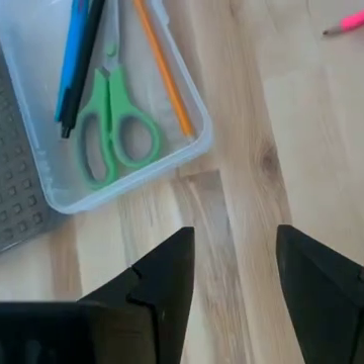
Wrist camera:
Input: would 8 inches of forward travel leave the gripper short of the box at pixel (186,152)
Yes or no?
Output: No.
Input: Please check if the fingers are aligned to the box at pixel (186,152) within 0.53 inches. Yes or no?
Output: No.
